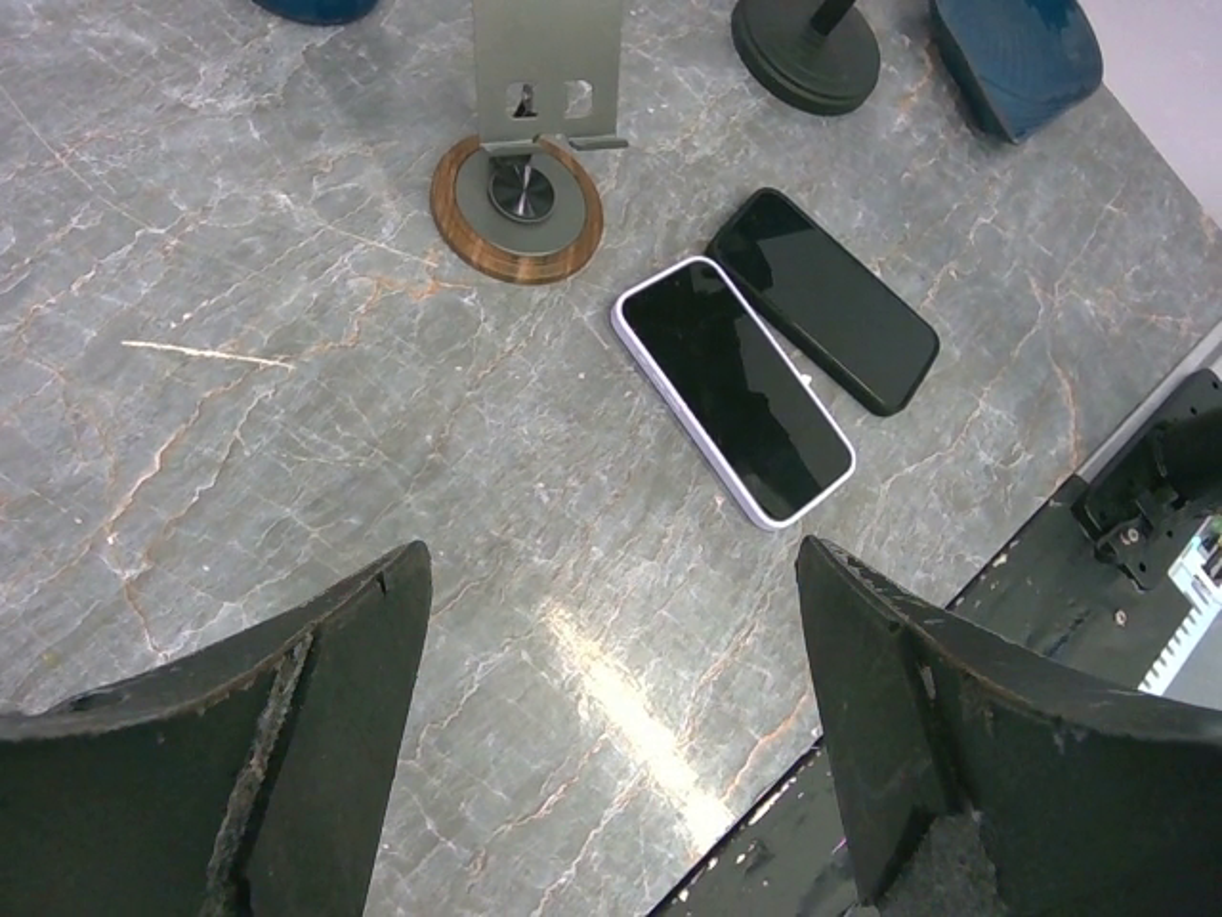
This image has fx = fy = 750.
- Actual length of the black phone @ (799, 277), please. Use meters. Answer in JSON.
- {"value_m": 0.151}
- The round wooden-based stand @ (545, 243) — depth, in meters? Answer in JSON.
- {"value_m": 0.394}
